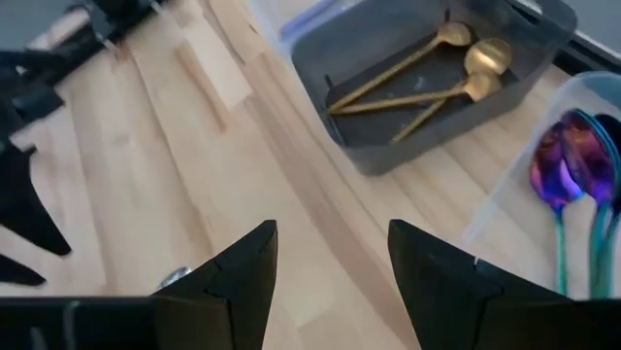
Should the gold spoon at (453, 32) be slid right or left to be centred horizontally, assuming the camera doesn't move? Left
Seen in this image, does the dark bin at (380, 30) lie left or right of the gripper? Right
